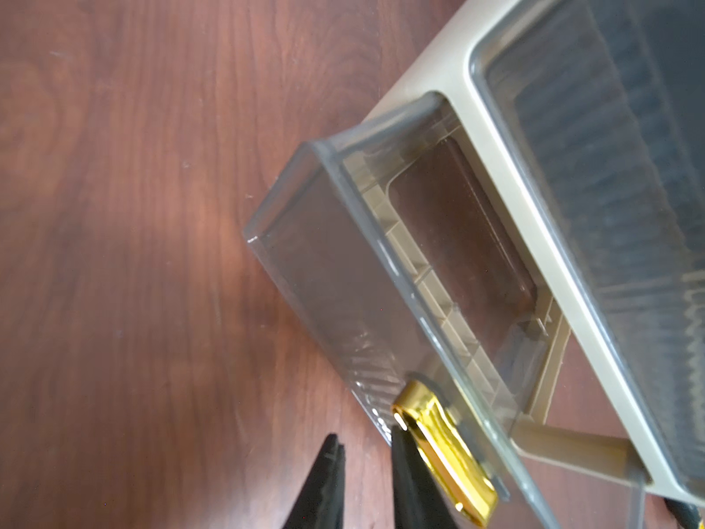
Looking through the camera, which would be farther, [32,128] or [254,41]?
[254,41]

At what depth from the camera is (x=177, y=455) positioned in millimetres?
104

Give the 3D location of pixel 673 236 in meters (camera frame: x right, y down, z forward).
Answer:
(0.078, -0.006, 0.067)

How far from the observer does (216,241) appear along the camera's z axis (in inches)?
4.91

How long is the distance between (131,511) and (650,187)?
0.548 feet

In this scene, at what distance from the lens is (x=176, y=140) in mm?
126

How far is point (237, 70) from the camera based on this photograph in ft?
0.480

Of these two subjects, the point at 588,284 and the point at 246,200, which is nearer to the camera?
the point at 588,284

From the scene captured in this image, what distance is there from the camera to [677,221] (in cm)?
6.5

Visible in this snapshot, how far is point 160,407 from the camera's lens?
0.342 ft

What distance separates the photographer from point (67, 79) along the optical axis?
0.367ft

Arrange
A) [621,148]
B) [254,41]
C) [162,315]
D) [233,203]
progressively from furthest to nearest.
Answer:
[254,41], [233,203], [162,315], [621,148]

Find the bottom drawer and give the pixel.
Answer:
(320, 274)

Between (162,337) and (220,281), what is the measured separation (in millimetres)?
26

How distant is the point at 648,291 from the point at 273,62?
18.0 centimetres

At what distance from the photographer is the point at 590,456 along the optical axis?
0.444 ft

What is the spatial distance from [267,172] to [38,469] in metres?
0.120

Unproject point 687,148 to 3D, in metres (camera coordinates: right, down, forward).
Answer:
(0.070, -0.023, 0.058)
